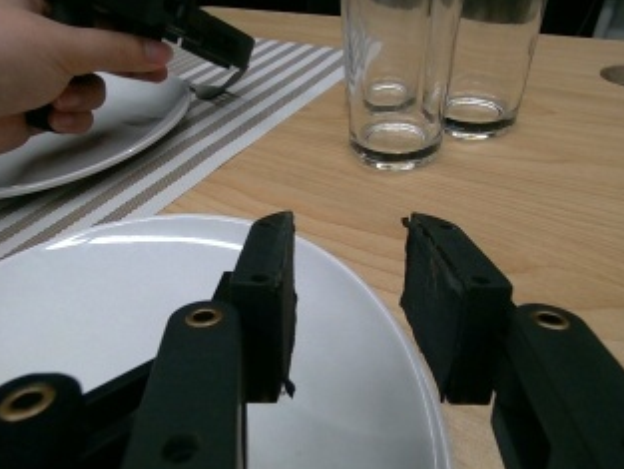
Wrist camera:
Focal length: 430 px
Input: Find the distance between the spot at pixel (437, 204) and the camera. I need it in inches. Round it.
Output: 9
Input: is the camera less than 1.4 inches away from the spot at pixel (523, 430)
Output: No
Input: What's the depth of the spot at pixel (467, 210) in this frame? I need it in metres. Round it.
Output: 0.22
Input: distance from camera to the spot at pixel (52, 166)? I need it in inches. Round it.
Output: 11
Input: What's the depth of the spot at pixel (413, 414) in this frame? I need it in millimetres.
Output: 123
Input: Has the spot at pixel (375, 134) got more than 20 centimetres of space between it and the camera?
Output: Yes
